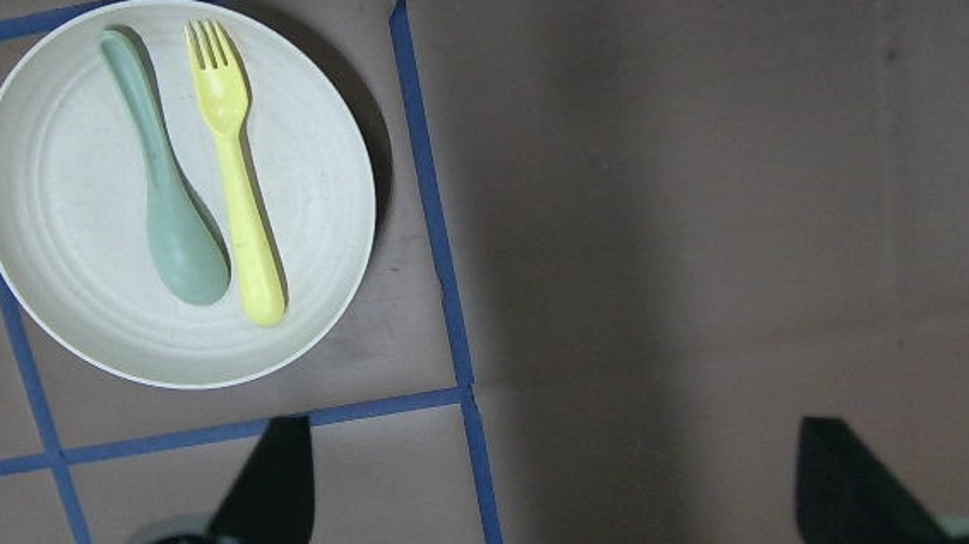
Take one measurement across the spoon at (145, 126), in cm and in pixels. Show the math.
Physical span ~ 15.4 cm
Edges: (113, 29), (205, 305)
Span in the image = sqrt((205 - 113)**2 + (305 - 29)**2) = 291 px
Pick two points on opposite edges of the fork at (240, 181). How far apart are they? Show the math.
Physical span ~ 16.4 cm
Edges: (208, 20), (269, 325)
Span in the image = sqrt((269 - 208)**2 + (325 - 20)**2) = 311 px
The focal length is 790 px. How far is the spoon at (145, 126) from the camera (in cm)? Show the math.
Depth = focal length * physical span / span in the image = 790 * 15.4 / 291 = 41.8 cm
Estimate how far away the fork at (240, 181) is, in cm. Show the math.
Depth = focal length * physical span / span in the image = 790 * 16.4 / 311 = 41.7 cm
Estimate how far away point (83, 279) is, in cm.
43.4
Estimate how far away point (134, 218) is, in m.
0.432
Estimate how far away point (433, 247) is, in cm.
43.5
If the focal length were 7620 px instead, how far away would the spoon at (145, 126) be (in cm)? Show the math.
Depth = focal length * physical span / span in the image = 7620 * 15.4 / 291 = 403.3 cm
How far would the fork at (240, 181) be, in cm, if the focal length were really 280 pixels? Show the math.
Depth = focal length * physical span / span in the image = 280 * 16.4 / 311 = 14.8 cm
